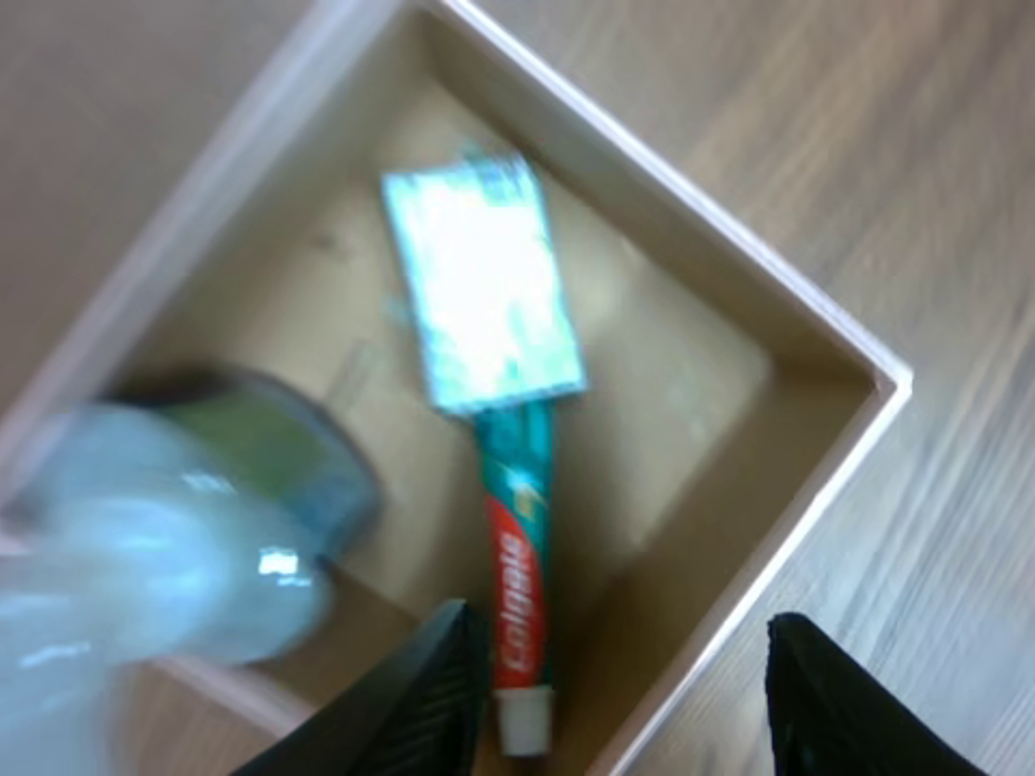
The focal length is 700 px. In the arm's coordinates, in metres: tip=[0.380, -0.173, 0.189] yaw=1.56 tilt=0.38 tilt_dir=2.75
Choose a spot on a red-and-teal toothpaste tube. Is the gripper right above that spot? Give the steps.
Red-and-teal toothpaste tube: at (514, 430)
Going straight down, the gripper lands at: (552, 423)
Offset right in the image ≈ -0.015 m
Offset up in the image ≈ 0.000 m
Image right, in the arm's axes = (cos(yaw), sin(yaw)) = (cos(1.56), sin(1.56)) = (0.011, 1.000)
Image up, in the arm's axes = (-sin(yaw), cos(yaw)) = (-1.000, 0.011)
Move = offset right * image right + offset up * image up = -0.015 * (0.011, 1.000) + 0.000 * (-1.000, 0.011) = (0.000, -0.015) m
Target = tip + move = (0.380, -0.173) + (0.000, -0.015) = (0.380, -0.188) m
Distance to move = sqrt(0.000^2 + (-0.015)^2) = 0.015 m
Lined up (within 0.02 m)? 0.015 < 0.02, so yes
